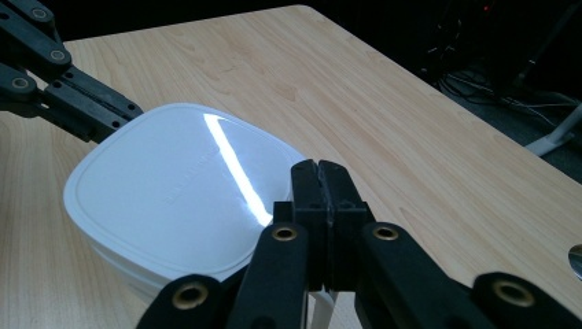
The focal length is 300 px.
Pick the nearer of the lid at (x=170, y=191) and the spot at pixel (x=336, y=84).
A) the lid at (x=170, y=191)
B) the spot at pixel (x=336, y=84)
-> A
Pick the nearer of the spot at pixel (x=439, y=313) and the spot at pixel (x=349, y=141).
A) the spot at pixel (x=439, y=313)
B) the spot at pixel (x=349, y=141)
-> A
Pick the nearer of the spot at pixel (x=555, y=100) and the spot at pixel (x=424, y=136).
A) the spot at pixel (x=555, y=100)
B) the spot at pixel (x=424, y=136)
-> B
Give me the depth of the spot at pixel (x=408, y=43).
A) 1573 mm
B) 845 mm
C) 2929 mm
-> A
Any idea how far the lid at (x=170, y=191) is from the spot at pixel (x=408, y=43)?
A) 1736 mm
B) 813 mm
C) 381 mm
-> A
